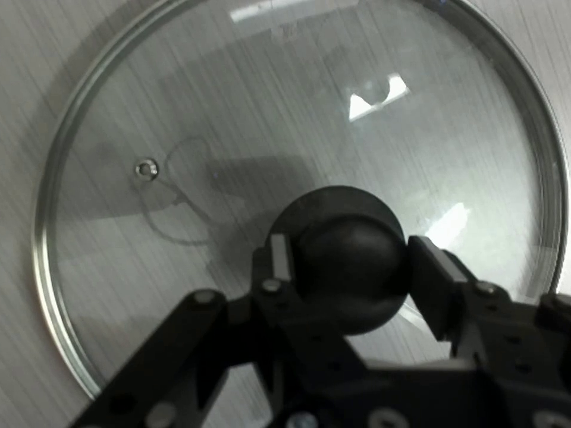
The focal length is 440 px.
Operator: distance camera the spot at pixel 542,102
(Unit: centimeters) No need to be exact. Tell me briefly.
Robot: The spot at pixel 542,102 sits about 21 cm away.
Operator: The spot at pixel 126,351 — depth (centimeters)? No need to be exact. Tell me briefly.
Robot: Approximately 21 cm.
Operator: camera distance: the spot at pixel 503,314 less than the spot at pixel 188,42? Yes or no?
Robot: yes
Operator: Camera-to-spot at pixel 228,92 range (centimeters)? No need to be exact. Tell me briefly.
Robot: Approximately 19 cm.
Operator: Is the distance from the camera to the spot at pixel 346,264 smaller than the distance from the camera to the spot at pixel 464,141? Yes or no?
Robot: yes
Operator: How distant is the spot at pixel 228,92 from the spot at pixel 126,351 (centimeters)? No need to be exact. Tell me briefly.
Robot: Estimated: 13 cm.
